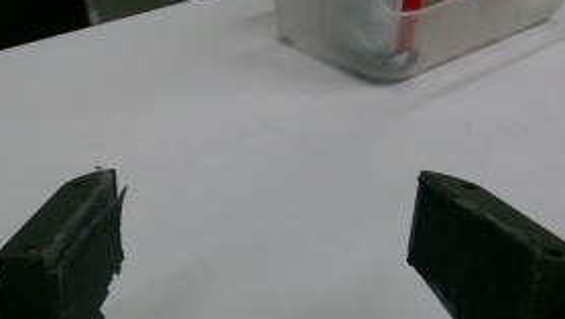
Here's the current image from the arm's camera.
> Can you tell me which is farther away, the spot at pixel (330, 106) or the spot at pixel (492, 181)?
The spot at pixel (330, 106)
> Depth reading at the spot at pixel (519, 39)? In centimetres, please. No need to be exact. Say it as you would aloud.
Thirty-seven centimetres
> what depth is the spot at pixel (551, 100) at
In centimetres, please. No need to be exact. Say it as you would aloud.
Thirty centimetres
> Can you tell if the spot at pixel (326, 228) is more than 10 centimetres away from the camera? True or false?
True
